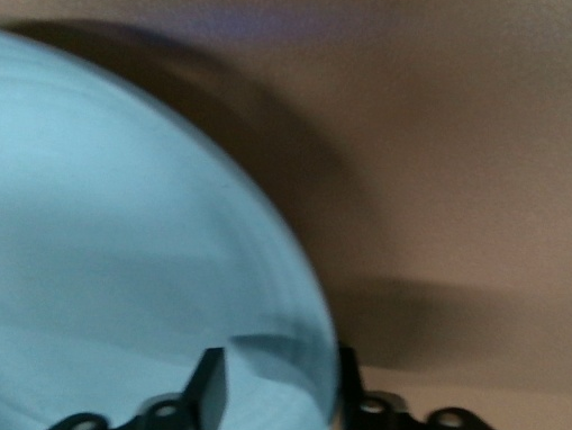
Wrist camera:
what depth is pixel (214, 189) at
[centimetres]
about 12.2 cm
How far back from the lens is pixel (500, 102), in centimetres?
about 9.8 cm
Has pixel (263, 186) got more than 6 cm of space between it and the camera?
yep
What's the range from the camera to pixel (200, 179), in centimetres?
about 12.1 cm
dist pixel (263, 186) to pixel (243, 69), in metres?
about 0.032 m
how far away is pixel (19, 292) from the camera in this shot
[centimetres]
about 16.6 cm
